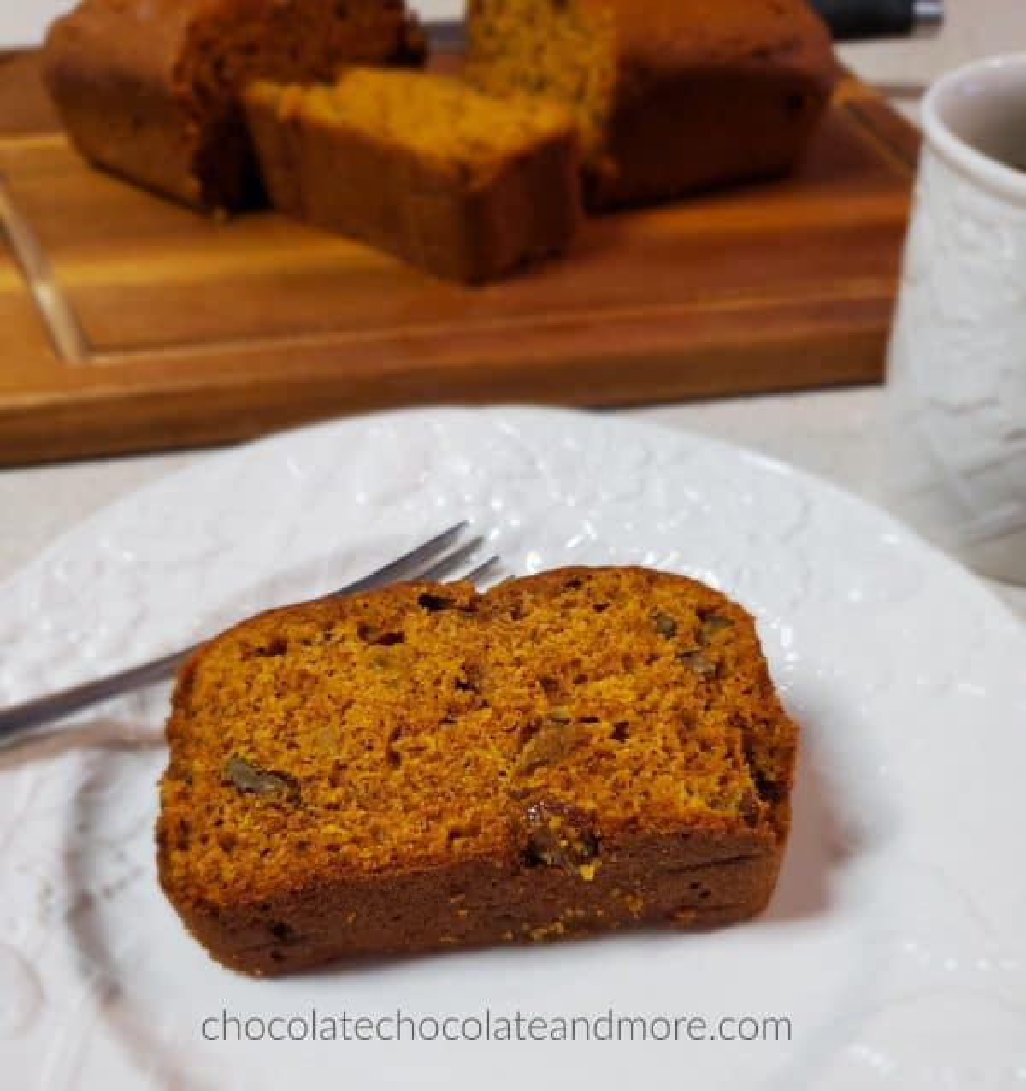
Which is farther away in this picture, the spot at x=847, y=837 or the spot at x=794, y=503? Use a full sentence.
Depth comparison of the spot at x=847, y=837 and the spot at x=794, y=503: the farther is the spot at x=794, y=503.
The slice of pumpkin bread seen at x=476, y=768 from the spot at x=548, y=635, distance? Use a full sentence.
The 3D distance between the slice of pumpkin bread seen at x=476, y=768 and the spot at x=548, y=635 comes to 3.1 cm.
How far off is the spot at x=548, y=635 from whoever took this picture? Use a full sentence.
The range from the camera to the spot at x=548, y=635 is 33.3 cm.
Compute the norm of the vector from the spot at x=590, y=652 to the spot at x=847, y=837. Use a full sentence.
The direct distance between the spot at x=590, y=652 and the spot at x=847, y=837 works out to 5.4 cm.
How far into the scene is the slice of pumpkin bread seen at x=476, y=768, counting from the camera? Use a full sentence.
The slice of pumpkin bread seen at x=476, y=768 has a depth from the camera of 31.4 cm.
From the camera, how far is the spot at x=590, y=652? Use a full sentence.
The distance from the camera to the spot at x=590, y=652 is 33.0 cm.
